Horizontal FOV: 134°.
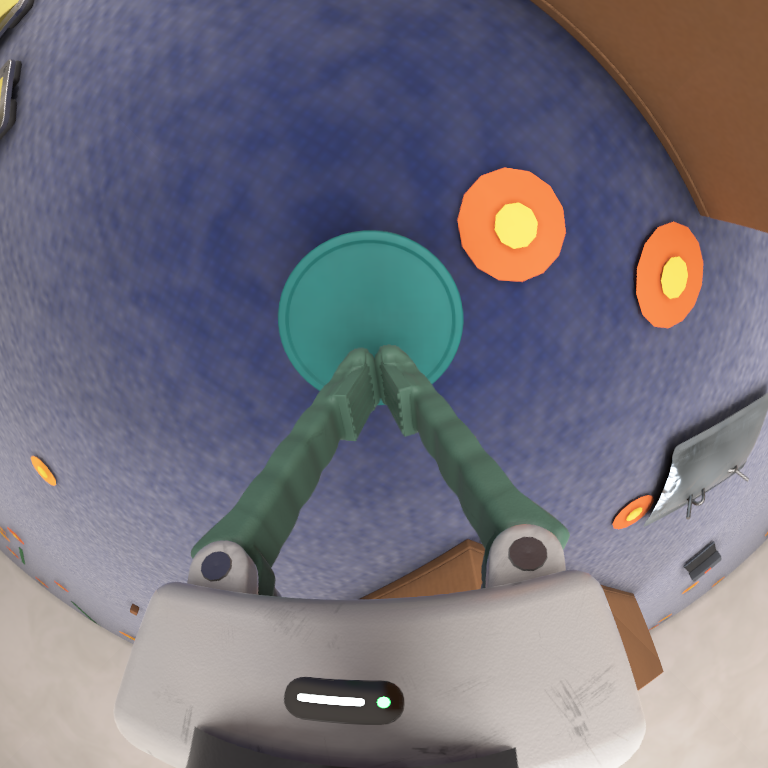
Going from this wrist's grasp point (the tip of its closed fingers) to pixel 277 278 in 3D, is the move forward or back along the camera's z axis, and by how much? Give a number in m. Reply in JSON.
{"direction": "forward", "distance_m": 0.060}

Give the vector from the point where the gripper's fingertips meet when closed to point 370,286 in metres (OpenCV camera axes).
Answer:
(-0.005, -0.050, 0.008)

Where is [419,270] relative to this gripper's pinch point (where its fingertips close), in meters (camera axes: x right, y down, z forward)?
(0.024, -0.059, 0.003)

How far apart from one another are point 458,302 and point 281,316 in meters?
0.107

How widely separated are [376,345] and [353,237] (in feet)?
0.222

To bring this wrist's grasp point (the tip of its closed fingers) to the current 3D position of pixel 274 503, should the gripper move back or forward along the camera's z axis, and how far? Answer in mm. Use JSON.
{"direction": "back", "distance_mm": 83}

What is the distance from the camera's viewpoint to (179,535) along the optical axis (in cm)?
42.7

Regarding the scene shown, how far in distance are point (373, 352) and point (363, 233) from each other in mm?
74

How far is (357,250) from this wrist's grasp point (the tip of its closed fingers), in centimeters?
7.0

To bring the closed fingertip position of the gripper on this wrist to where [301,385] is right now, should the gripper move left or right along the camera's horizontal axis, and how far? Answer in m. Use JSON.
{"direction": "left", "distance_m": 0.070}

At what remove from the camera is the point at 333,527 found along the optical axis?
391mm

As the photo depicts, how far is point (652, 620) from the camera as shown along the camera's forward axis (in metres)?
1.090

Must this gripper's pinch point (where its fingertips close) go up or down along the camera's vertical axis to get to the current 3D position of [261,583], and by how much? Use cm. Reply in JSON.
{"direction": "down", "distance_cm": 6.0}

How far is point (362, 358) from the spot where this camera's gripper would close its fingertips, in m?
0.021

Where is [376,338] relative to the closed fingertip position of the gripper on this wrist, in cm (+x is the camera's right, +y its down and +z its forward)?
(-0.1, -2.2, 2.4)

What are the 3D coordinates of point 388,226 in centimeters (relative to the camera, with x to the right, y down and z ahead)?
(0.3, -11.4, 21.9)

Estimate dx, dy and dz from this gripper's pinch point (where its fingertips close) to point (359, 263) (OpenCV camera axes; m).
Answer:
(-0.011, -0.062, 0.001)

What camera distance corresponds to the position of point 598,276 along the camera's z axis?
23.2 cm

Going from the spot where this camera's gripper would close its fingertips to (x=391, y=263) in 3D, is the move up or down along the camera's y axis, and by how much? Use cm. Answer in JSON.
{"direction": "up", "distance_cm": 6.2}

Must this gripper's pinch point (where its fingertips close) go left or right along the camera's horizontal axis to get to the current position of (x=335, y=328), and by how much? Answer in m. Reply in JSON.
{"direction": "left", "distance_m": 0.026}
